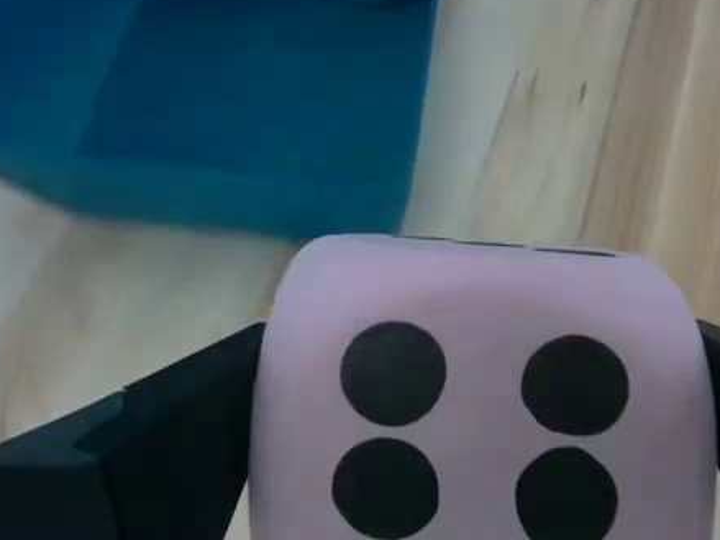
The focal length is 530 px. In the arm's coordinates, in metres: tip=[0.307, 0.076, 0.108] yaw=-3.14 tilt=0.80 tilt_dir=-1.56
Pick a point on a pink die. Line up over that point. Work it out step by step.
Pink die: pixel (484, 398)
Where the gripper would land: (483, 342)
Gap right in the image ~ -0.002 m
Gap up in the image ~ -0.015 m
Image right, in the arm's axes = (cos(yaw), sin(yaw)) = (cos(-3.14), sin(-3.14)) = (-1.000, -0.002)
Image up, in the arm's axes = (-sin(yaw), cos(yaw)) = (0.002, -1.000)
Move = gap right * image right + gap up * image up = -0.002 * (-1.000, -0.002) + (-0.015) * (0.002, -1.000) = (0.002, 0.015) m
Goal = tip + move = (0.307, 0.076) + (0.002, 0.015) = (0.309, 0.091) m
Distance to move = sqrt(0.002**2 + 0.015**2) = 0.015 m
Already lined up (within 0.02 m)? 0.015 < 0.02, so yes
